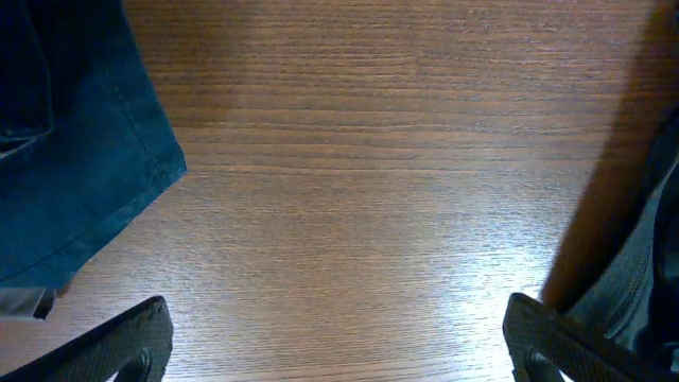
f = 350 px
What's the range from the camera to point (261, 173)?
A) 4.6cm B) 37.4cm C) 18.6cm D) 9.3cm
C
What's the range from the camera to point (302, 19)?
A) 30.6cm B) 16.2cm C) 8.6cm
B
What's the range from the camera to point (642, 158)?
A) 12.0cm B) 19.4cm
B
What's the range from the camera to point (137, 39)?
A) 16.1cm B) 9.4cm
A
